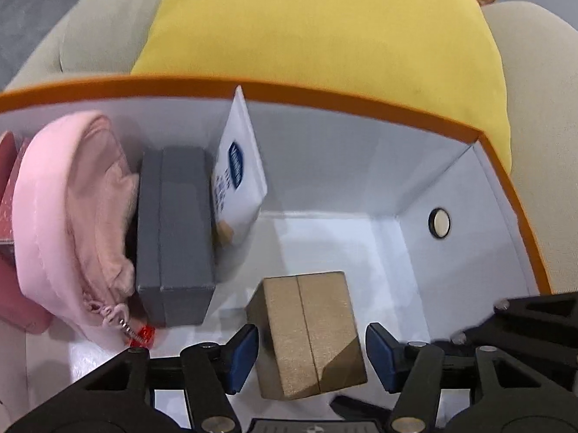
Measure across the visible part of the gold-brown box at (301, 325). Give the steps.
True size ≈ 5.1 cm
Opposite edges: (291, 275), (315, 395)
Size in the image = √((315 − 291)² + (395 − 275)²) = 122 px
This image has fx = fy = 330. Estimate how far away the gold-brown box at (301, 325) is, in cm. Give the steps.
Depth = focal length × true size / size in the image = 330 × 5.1 / 122 = 13.8 cm
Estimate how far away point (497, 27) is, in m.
0.392
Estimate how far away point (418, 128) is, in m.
0.172
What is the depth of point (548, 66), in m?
0.326
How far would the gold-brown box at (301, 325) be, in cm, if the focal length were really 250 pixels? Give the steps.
Depth = focal length × true size / size in the image = 250 × 5.1 / 122 = 10.5 cm
